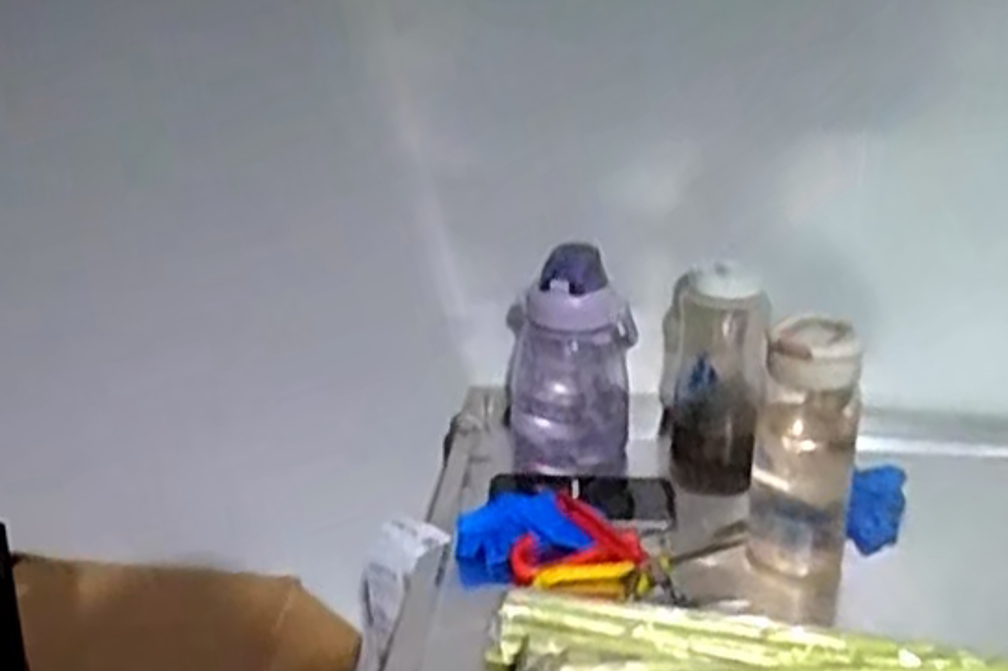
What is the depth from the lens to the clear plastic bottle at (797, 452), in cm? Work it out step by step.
Edge pixels: (823, 315), (783, 615)
Actual size parallel to the image plane ≈ 23.9 cm
Apparent size = √((823 - 783)² + (615 - 315)²) = 303 px
Focal length ≈ 1140 px
Distance from the camera = focal length × actual size / apparent size = 1140 × 23.9 / 303 = 89.9 cm
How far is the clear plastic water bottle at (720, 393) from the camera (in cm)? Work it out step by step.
Edge pixels: (724, 262), (696, 493)
Actual size parallel to the image plane ≈ 22.1 cm
Apparent size = √((724 - 696)² + (493 - 262)²) = 233 px
Distance from the camera = focal length × actual size / apparent size = 1140 × 22.1 / 233 = 108.1 cm
